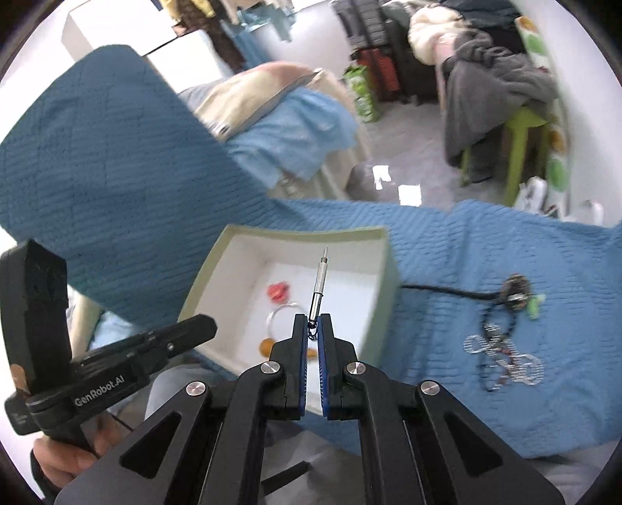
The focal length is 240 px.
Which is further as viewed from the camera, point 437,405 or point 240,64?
point 240,64

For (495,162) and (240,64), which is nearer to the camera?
(495,162)

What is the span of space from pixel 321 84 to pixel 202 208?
0.573m

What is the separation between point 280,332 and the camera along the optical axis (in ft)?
1.112

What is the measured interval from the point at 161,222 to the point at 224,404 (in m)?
0.344

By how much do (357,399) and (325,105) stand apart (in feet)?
2.272

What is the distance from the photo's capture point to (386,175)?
0.998 meters

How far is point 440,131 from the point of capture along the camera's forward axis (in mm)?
1009

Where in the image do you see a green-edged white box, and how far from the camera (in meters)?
[385,249], 0.211 meters

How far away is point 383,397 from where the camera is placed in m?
0.062

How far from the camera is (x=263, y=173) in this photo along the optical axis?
490 mm

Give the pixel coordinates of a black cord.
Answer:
(439,289)

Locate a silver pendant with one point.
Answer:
(319, 284)

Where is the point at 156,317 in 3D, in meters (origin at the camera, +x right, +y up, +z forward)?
(-0.242, -0.094, 0.317)

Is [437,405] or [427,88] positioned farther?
[427,88]

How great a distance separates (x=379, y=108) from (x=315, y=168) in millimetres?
1110

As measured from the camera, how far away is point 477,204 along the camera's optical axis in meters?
0.302

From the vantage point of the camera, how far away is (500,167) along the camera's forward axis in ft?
2.418

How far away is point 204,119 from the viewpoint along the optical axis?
42.2cm

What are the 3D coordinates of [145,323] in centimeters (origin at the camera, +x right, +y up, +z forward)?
(-25.7, -10.1, 30.3)

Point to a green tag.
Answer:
(535,305)

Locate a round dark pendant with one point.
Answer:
[515,291]
